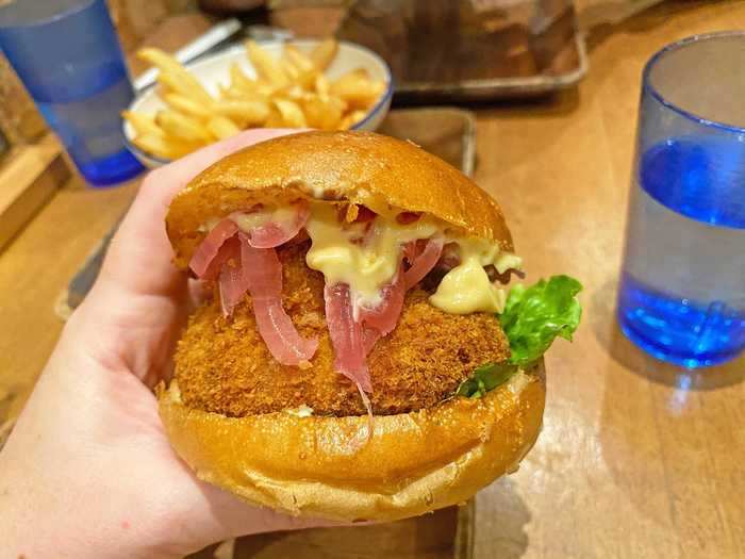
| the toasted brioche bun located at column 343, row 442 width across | 10.7 centimeters. |
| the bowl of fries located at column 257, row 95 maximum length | 12.6 centimeters. |
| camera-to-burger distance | 28.8 centimeters. |
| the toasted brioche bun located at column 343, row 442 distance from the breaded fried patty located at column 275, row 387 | 2.6 centimeters. |
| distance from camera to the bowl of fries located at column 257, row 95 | 46.5 centimeters. |
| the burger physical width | 11.5 centimeters. |
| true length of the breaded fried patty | 9.6 centimeters. |
